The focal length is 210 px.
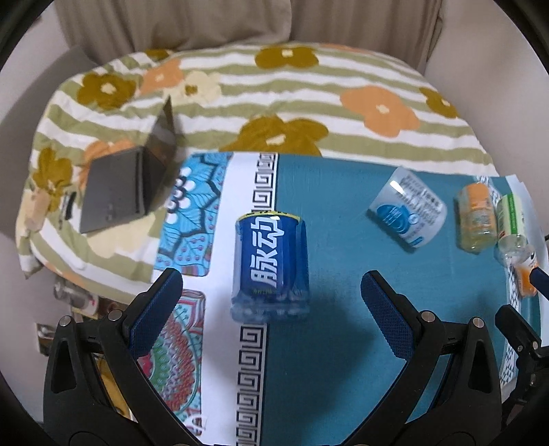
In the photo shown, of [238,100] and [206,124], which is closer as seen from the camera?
[206,124]

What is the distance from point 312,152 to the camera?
49.3 cm

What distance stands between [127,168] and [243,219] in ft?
1.817

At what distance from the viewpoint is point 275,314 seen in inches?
5.45

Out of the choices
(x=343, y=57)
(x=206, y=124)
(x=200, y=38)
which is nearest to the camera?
(x=206, y=124)

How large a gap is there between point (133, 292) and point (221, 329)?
1.383 feet

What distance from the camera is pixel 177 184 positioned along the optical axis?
0.806 ft

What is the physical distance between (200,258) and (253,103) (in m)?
0.552

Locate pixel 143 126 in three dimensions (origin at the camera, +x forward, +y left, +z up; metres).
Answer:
(0.583, 0.440, 0.284)

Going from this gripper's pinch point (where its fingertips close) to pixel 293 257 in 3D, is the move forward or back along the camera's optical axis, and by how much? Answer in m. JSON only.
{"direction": "forward", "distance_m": 0.023}

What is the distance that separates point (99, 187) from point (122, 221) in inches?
6.26

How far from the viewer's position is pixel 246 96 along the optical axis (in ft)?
2.038

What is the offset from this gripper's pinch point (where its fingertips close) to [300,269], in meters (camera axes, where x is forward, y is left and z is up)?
(0.024, -0.021, -0.010)

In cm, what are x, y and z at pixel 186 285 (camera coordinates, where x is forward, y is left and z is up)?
(19.5, 8.9, -7.8)

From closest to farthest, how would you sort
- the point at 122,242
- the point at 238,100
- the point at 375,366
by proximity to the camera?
the point at 375,366 → the point at 122,242 → the point at 238,100

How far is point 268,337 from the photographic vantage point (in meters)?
0.173

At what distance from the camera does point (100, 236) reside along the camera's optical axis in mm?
404

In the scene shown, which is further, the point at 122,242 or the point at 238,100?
the point at 238,100

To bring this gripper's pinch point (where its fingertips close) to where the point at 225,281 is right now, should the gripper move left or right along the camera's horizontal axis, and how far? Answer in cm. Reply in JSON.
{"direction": "left", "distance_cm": 4.7}

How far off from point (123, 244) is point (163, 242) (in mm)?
315

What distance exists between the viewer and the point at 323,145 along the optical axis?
20.14 inches

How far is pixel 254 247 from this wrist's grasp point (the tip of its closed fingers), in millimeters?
27

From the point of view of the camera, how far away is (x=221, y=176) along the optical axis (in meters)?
0.251

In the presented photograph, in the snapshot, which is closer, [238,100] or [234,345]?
[234,345]

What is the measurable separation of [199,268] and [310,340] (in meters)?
0.132

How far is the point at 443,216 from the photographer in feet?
0.527

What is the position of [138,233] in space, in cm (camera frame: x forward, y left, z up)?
(42.2, 31.7, -5.5)
